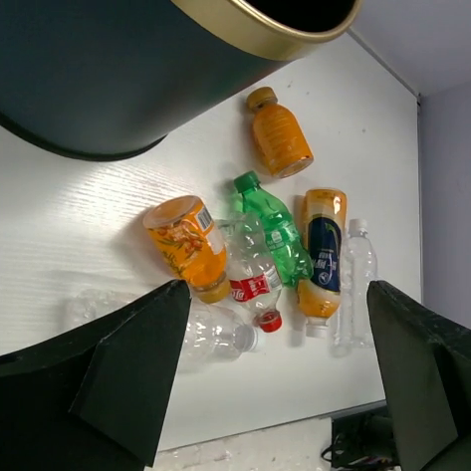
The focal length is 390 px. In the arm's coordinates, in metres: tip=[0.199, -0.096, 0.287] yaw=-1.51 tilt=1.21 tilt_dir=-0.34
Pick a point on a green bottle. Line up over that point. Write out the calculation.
Green bottle: at (293, 261)
Spot straight below the gripper: (55, 297)
Offset right in the picture ≈ 0.257 m
Offset up in the picture ≈ 0.046 m
Picture right, in the arm's axes = (cos(yaw), sin(yaw)) = (cos(-1.51), sin(-1.51)) = (0.061, -0.998)
Picture up, in the arm's axes = (-sin(yaw), cos(yaw)) = (0.998, 0.061)
Move = offset right × picture right + offset up × picture up = 0.257 × (0.061, -0.998) + 0.046 × (0.998, 0.061) = (0.062, -0.254) m
New position = tip + move = (0.199, -0.096) + (0.062, -0.254) = (0.261, -0.350) m
Distance to move = √(0.062² + (-0.254)²) = 0.261 m
Lined up already (within 0.02 m)? 0.261 ≥ 0.02, so no
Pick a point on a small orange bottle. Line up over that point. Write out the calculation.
Small orange bottle: at (280, 139)
Spot straight below the gripper: (55, 297)
Offset right in the picture ≈ 0.228 m
Offset up in the picture ≈ 0.200 m
Picture right, in the arm's axes = (cos(yaw), sin(yaw)) = (cos(-1.51), sin(-1.51)) = (0.061, -0.998)
Picture up, in the arm's axes = (-sin(yaw), cos(yaw)) = (0.998, 0.061)
Move = offset right × picture right + offset up × picture up = 0.228 × (0.061, -0.998) + 0.200 × (0.998, 0.061) = (0.214, -0.215) m
New position = tip + move = (0.199, -0.096) + (0.214, -0.215) = (0.413, -0.311) m
Distance to move = √(0.214² + (-0.215)²) = 0.303 m
Lined up already (within 0.02 m)? 0.303 ≥ 0.02, so no
